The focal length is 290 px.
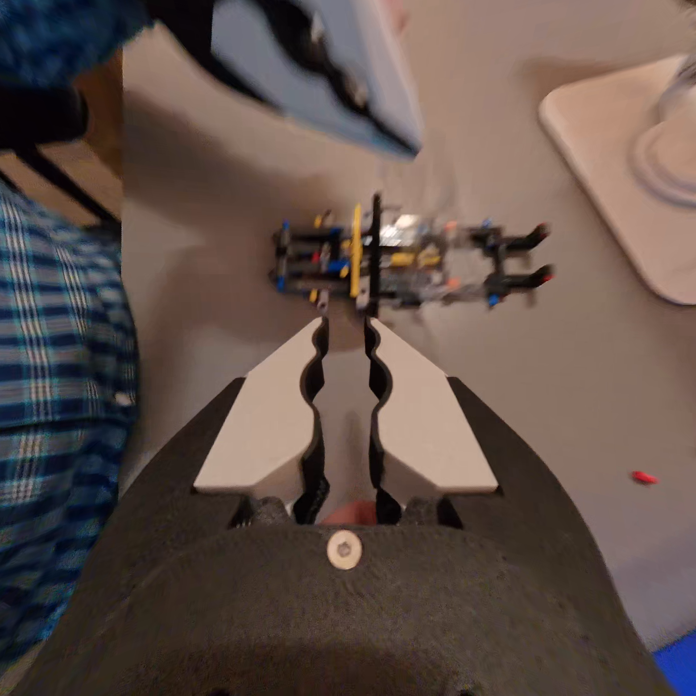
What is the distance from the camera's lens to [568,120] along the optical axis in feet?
0.86

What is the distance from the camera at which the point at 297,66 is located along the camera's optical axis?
12.3 centimetres

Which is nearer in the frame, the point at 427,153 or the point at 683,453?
the point at 683,453

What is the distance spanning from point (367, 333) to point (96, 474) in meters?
0.19

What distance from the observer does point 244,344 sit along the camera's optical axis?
0.22 m

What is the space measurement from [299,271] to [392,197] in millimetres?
108

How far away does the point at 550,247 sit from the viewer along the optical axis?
23.5cm

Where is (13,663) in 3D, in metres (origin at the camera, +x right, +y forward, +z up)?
(-0.198, 0.173, -0.186)

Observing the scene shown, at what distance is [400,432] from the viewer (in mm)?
75

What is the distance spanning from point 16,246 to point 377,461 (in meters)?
0.22

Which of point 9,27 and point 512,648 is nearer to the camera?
point 512,648

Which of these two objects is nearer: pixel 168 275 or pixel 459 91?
pixel 168 275

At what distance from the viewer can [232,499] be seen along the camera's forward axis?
0.198ft

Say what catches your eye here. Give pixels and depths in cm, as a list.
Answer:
- plaid sleeve (56,339): 15.3 cm

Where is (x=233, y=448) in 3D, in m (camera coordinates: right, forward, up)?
(-0.028, 0.071, -0.024)

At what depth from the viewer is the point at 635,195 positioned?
0.785 ft

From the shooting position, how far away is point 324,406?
209 mm

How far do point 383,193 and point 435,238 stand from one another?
6.9cm
